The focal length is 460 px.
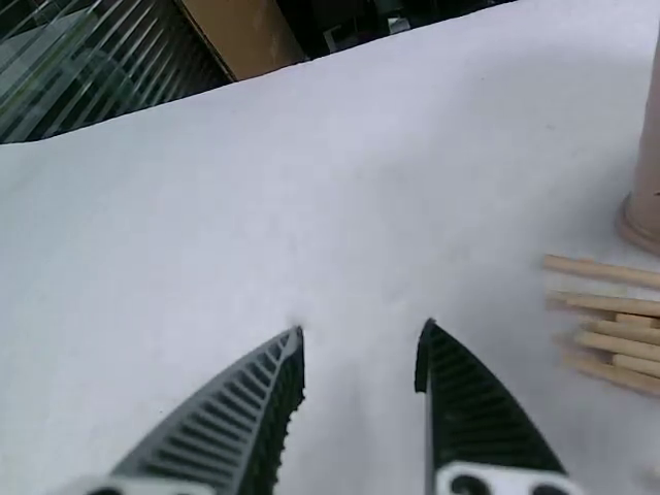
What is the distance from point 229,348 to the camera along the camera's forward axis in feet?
0.793

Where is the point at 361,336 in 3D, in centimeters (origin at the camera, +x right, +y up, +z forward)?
(1.5, -4.1, 21.6)

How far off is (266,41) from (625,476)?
1.109 metres

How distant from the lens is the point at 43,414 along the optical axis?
10.44 inches

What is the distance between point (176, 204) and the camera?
339 mm

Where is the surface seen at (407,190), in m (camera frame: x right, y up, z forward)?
(0.044, 0.032, 0.260)

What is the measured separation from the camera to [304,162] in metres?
0.312

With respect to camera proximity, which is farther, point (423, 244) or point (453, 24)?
point (453, 24)

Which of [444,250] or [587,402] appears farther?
[444,250]

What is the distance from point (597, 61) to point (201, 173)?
26.7 cm

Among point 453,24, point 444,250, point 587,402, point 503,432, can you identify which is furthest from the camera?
point 453,24

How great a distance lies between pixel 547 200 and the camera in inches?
8.68

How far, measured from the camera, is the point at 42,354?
0.298 metres

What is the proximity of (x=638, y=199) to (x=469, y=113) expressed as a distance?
11.8cm

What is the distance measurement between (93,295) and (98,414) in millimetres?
92

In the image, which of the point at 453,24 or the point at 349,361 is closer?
the point at 349,361

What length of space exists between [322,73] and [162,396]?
26.5cm

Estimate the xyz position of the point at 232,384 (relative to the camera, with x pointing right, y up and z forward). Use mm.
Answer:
(-21, -30, 104)

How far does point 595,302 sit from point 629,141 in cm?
9.2

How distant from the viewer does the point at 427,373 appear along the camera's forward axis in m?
0.110

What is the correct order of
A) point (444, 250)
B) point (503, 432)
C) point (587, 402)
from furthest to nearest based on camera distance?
point (444, 250) > point (587, 402) > point (503, 432)

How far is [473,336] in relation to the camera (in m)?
0.194

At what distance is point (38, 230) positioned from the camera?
1.312 feet
